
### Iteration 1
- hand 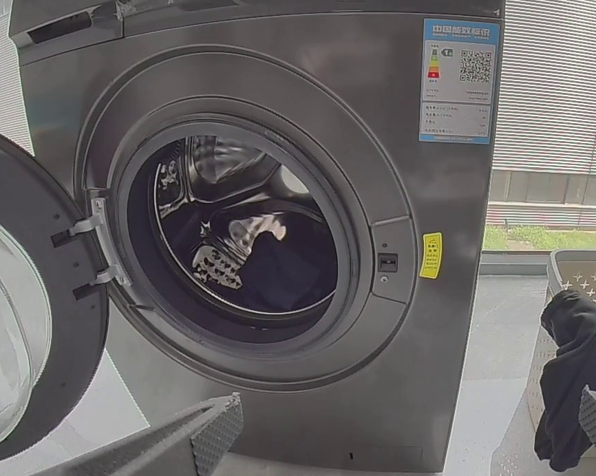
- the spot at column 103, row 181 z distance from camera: 0.454 m
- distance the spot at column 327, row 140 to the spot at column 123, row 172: 0.260 m
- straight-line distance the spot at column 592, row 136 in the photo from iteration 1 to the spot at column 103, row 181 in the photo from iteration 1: 1.286 m

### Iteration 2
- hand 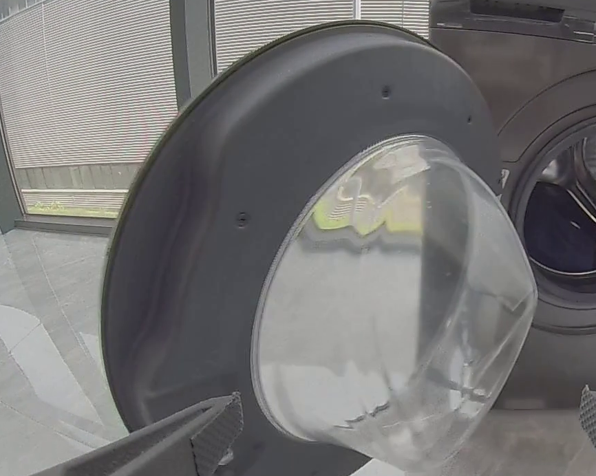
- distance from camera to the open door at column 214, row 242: 0.190 m
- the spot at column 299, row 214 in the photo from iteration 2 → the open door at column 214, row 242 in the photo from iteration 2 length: 0.056 m
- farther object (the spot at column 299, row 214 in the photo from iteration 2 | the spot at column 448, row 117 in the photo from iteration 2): The spot at column 448, row 117 in the photo from iteration 2
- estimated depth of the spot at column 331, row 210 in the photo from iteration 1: 0.370 m
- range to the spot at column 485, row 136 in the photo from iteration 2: 0.334 m
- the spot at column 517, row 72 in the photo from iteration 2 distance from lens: 0.364 m
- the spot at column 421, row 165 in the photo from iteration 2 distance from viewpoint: 0.267 m
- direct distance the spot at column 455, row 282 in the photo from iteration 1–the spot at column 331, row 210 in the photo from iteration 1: 0.156 m
